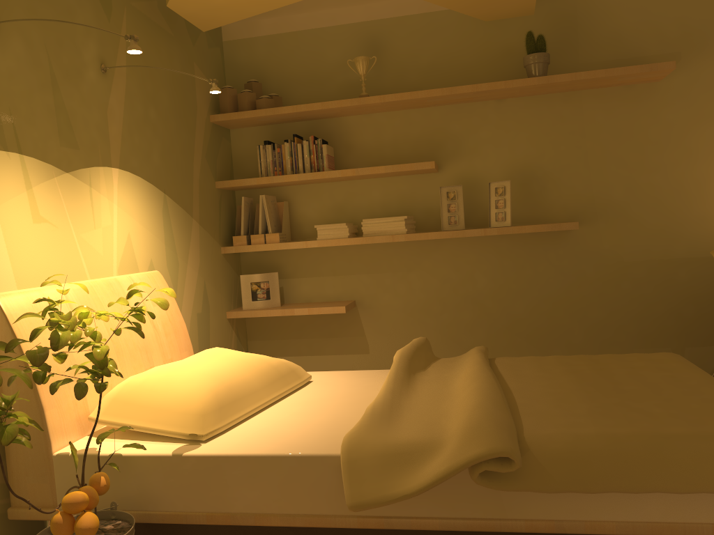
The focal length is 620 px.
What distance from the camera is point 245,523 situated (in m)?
1.81

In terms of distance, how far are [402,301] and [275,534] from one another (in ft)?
6.56

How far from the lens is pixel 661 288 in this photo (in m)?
3.59

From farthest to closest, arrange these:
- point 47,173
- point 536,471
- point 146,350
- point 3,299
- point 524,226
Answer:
point 524,226
point 146,350
point 47,173
point 3,299
point 536,471

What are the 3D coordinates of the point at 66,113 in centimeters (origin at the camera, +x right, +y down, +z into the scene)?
(-114, -60, 242)

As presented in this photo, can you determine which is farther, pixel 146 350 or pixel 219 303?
pixel 219 303

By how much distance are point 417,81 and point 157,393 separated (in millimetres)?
2530

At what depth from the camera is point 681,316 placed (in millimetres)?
3574

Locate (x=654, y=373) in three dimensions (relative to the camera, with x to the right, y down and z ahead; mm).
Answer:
(1060, 379, 2204)

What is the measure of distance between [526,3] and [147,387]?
270 cm

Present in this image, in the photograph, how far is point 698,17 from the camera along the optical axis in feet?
11.3

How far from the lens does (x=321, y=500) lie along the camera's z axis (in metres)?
1.76

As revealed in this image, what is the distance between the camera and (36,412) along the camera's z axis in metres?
1.94

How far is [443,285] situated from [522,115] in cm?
112

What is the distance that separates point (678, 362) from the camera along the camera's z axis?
91.9 inches

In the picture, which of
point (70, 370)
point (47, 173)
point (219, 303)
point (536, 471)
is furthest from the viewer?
point (219, 303)

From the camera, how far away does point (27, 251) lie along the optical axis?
7.12ft

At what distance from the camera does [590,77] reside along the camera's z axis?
330 cm

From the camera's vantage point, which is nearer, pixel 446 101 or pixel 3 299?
pixel 3 299

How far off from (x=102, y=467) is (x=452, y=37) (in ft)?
10.0

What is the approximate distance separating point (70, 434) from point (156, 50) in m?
2.00

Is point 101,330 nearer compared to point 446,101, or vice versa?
point 101,330

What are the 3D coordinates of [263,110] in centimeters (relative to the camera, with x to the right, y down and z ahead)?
(-55, -93, 367)
